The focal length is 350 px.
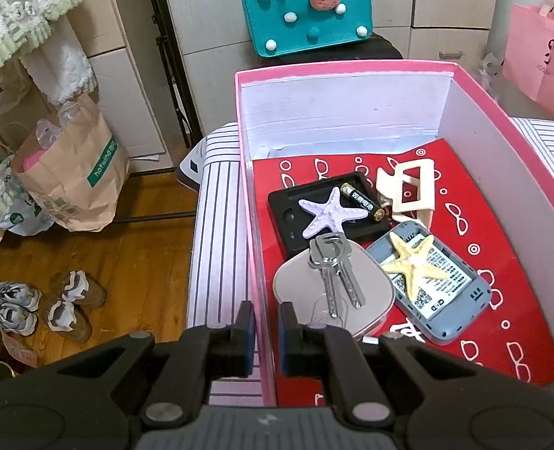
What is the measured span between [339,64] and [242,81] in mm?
83

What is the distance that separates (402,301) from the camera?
0.233 m

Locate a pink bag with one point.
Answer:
[549,59]

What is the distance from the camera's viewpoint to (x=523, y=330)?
20.0 centimetres

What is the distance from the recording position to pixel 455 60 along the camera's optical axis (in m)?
1.040

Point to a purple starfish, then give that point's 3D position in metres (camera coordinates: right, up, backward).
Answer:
[327, 217], at (0.038, 0.006, -0.271)

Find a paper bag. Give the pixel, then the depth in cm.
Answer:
(71, 177), 82.9 cm

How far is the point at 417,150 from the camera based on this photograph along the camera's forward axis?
32.7 centimetres

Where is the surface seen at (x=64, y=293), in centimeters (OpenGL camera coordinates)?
(-67.0, -21.6, -96.2)

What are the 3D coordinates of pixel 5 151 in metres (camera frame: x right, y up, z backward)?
(-1.023, 0.283, -1.029)

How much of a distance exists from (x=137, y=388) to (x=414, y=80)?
0.316m

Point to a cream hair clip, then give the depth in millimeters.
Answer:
[407, 189], 282 millimeters

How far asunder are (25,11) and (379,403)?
0.954 meters

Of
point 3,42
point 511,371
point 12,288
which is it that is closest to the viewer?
point 511,371

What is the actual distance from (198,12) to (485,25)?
95.2cm

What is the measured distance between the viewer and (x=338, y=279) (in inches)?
9.18

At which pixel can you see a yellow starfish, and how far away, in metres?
(412, 258), 0.246 metres

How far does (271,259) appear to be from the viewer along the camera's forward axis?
0.269 m

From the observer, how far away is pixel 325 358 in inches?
3.50

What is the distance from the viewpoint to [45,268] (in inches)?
42.63

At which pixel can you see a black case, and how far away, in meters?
(289, 215), 0.281 meters

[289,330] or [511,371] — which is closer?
[289,330]

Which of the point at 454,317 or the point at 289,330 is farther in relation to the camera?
the point at 454,317
